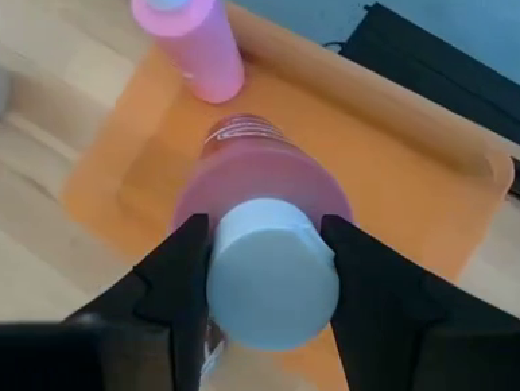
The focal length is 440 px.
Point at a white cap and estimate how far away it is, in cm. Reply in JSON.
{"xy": [274, 275], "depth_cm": 8.7}
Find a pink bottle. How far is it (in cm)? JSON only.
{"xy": [178, 6], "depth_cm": 22.7}
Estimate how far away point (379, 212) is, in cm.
33.7
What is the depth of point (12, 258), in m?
0.381
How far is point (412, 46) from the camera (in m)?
0.696
